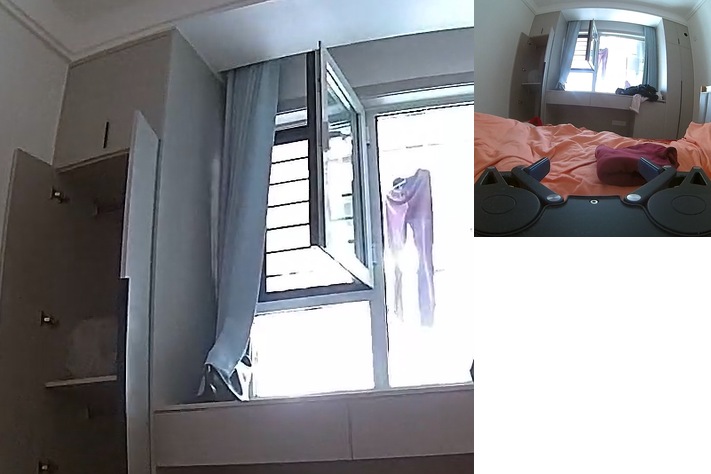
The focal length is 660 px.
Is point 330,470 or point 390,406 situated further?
point 330,470

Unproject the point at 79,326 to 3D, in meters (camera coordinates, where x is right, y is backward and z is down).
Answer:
(-0.634, -2.584, 0.330)

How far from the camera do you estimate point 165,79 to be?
2.63m

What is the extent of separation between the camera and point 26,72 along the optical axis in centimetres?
262.9

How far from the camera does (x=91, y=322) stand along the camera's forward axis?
101.33 inches

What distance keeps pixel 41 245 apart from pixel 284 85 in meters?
1.29

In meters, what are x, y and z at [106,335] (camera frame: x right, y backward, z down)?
(-0.512, -2.520, 0.363)

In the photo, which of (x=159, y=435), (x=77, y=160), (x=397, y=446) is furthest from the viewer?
(x=77, y=160)

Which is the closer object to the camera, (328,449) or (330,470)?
(328,449)

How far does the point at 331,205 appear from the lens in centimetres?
236.6

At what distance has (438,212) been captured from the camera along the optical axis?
9.578 ft

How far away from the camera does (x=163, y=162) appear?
8.284ft

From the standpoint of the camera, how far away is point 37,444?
2.32 m

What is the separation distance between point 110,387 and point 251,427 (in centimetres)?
65.4

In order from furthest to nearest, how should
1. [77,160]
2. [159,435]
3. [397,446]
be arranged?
[77,160], [159,435], [397,446]

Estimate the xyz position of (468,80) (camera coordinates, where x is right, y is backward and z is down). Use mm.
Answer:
(950, -2684, -710)

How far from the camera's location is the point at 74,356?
8.308 feet

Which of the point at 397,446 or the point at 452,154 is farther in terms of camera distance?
the point at 452,154

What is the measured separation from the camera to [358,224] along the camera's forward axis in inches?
107.13

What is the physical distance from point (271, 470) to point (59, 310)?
1053 mm

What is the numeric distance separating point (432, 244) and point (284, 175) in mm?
733

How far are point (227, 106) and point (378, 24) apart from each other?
0.76 m

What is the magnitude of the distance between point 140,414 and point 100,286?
867mm
